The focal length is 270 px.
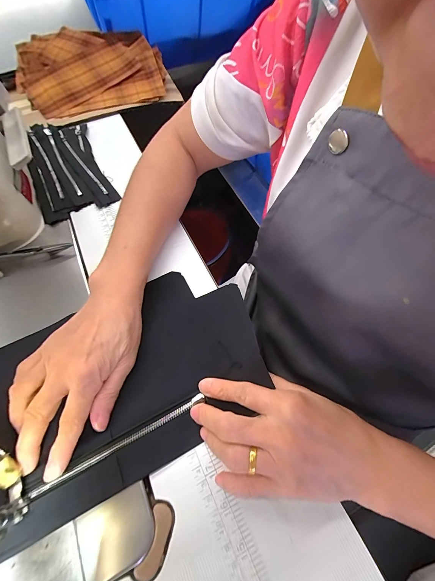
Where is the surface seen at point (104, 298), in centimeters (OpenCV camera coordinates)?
(-10.1, 0.7, 25.2)

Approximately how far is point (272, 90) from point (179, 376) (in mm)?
256

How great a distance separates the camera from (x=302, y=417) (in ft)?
0.617

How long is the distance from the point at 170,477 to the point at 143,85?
56.0cm

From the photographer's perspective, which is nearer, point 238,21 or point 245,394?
point 245,394

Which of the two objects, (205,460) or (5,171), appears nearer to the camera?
(205,460)

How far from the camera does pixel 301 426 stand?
0.606 ft

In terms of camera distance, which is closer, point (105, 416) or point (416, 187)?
point (416, 187)

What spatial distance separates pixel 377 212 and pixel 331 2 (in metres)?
0.141

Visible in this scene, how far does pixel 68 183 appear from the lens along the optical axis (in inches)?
14.82

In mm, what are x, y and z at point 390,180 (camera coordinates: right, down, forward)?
(109, -69, 163)

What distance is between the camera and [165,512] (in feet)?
0.681

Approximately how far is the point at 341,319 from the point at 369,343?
0.028m

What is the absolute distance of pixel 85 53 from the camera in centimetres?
48.0

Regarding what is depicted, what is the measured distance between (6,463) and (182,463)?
12.8 cm

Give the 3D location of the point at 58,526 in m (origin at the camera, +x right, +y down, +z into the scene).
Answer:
(-0.114, 0.169, 0.208)

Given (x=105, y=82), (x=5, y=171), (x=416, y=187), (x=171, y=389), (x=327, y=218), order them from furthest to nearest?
1. (x=105, y=82)
2. (x=5, y=171)
3. (x=171, y=389)
4. (x=327, y=218)
5. (x=416, y=187)

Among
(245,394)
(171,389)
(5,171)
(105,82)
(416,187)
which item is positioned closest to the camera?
(416,187)

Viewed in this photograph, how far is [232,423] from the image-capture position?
7.61 inches

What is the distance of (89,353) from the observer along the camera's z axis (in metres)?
0.226

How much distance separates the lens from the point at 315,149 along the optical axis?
7.59 inches

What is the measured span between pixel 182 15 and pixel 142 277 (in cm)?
57.4

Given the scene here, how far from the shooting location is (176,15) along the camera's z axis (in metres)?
0.509
